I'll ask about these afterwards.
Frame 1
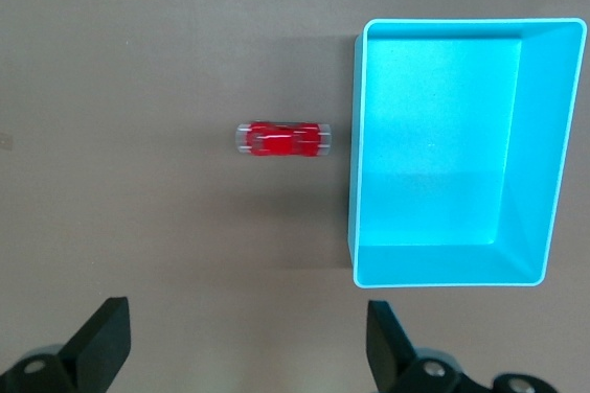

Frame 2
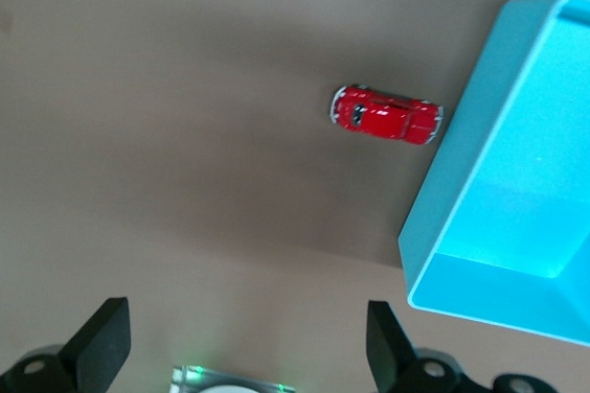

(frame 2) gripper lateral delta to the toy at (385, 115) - 121 millimetres right.
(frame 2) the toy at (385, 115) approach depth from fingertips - 253 millimetres.
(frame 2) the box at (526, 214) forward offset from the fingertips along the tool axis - 315 millimetres.
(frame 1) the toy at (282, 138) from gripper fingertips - 378 millimetres.
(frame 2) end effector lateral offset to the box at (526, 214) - 313 millimetres right.
